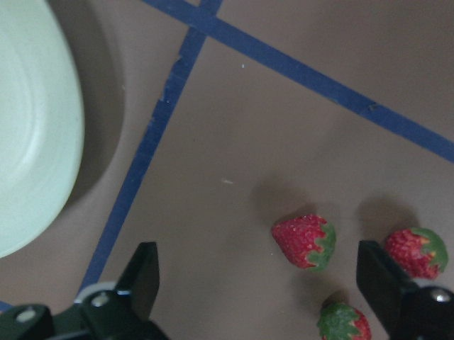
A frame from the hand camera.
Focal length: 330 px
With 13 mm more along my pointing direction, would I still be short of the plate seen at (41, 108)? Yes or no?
yes
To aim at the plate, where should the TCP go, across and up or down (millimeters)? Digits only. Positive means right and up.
-112, 66
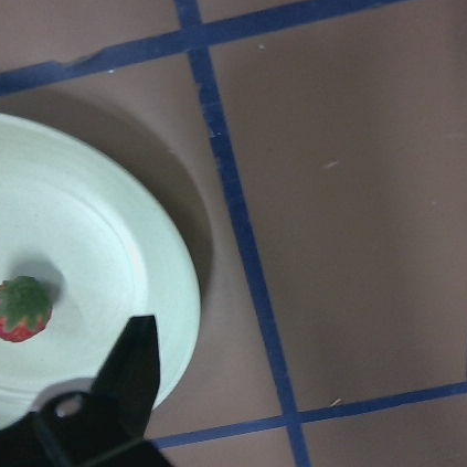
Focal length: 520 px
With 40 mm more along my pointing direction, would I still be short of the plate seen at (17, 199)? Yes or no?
yes
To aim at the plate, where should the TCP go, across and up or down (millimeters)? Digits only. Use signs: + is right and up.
-139, 20
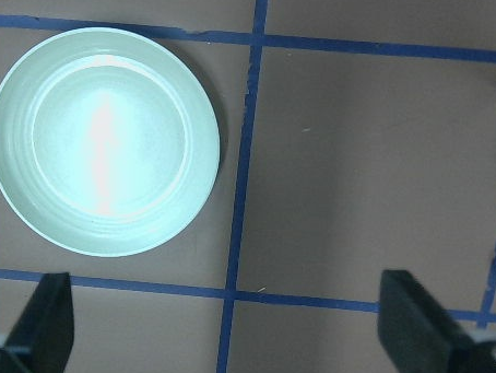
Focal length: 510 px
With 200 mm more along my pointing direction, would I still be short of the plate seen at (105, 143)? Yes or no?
yes
